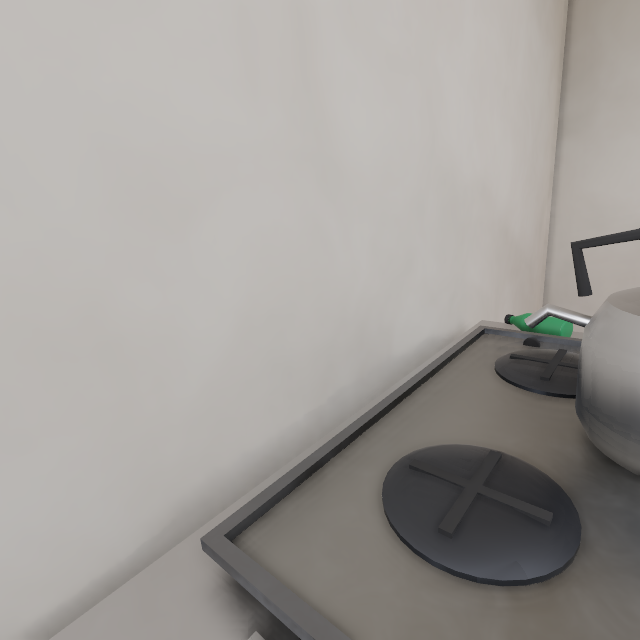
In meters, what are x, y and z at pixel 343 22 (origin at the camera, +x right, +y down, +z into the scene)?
(0.044, -0.560, 0.733)

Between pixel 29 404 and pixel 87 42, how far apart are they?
1.329ft

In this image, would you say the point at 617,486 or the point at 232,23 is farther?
the point at 232,23

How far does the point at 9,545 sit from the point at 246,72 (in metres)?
0.685

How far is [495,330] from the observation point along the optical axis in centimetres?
111.6

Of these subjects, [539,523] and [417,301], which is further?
[417,301]

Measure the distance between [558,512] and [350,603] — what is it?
0.272m

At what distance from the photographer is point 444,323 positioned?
1270 millimetres

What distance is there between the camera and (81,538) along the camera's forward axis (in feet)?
1.615

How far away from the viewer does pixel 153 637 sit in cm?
41.6

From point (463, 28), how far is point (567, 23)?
1.338m

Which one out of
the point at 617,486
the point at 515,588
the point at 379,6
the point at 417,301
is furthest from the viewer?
the point at 417,301

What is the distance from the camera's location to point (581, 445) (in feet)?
2.014

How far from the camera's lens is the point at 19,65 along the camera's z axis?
389 mm

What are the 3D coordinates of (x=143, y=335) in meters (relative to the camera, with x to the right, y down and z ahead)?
(-0.235, 0.021, 0.519)

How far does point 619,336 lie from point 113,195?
685 mm

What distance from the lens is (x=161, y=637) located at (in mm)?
415

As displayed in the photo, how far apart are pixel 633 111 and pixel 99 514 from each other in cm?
257.2

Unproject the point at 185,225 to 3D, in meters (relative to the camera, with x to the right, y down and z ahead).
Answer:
(-0.188, -0.132, 0.545)

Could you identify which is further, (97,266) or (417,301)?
(417,301)

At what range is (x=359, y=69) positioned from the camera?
0.785 meters

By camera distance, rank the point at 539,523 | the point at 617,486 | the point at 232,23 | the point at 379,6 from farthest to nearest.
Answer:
the point at 379,6 → the point at 232,23 → the point at 617,486 → the point at 539,523

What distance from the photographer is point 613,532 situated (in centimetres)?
45.7
